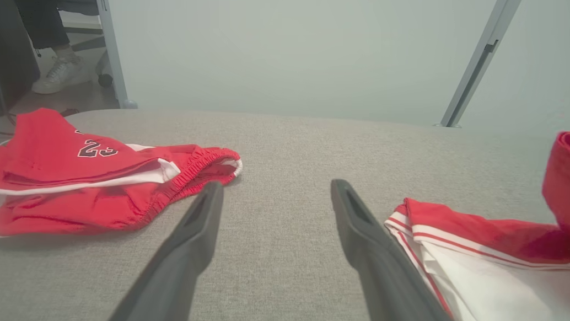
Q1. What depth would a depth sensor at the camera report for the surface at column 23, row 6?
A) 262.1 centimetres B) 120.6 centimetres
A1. B) 120.6 centimetres

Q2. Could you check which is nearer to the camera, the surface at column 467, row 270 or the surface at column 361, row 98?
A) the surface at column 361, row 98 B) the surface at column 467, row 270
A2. B) the surface at column 467, row 270

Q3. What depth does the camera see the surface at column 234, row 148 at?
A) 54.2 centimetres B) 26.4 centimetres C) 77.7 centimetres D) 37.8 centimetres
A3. D) 37.8 centimetres

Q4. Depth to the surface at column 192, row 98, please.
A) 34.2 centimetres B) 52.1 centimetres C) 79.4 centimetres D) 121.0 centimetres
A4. C) 79.4 centimetres

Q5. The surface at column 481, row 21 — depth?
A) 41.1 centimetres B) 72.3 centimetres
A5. B) 72.3 centimetres

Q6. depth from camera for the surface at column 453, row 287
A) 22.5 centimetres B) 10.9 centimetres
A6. A) 22.5 centimetres

